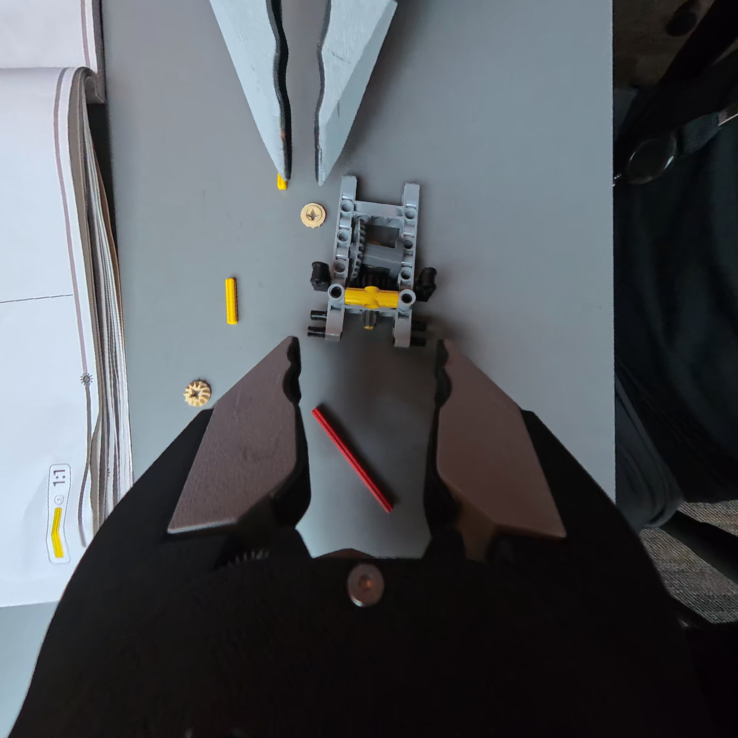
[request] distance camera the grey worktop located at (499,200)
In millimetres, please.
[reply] 167 mm
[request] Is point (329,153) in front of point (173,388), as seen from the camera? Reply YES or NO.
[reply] YES
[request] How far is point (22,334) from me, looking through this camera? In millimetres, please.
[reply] 154 mm
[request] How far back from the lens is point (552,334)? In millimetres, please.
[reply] 164 mm
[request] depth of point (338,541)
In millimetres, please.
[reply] 157 mm
